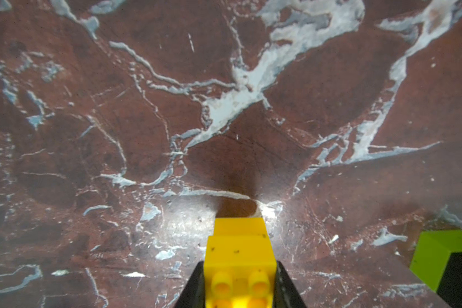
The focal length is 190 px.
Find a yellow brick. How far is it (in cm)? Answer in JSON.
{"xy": [239, 264], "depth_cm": 8.1}
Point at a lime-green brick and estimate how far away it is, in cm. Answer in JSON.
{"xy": [443, 243], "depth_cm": 12.2}
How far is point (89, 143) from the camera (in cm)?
10.5
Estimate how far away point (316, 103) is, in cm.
10.5
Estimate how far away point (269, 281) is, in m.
0.082
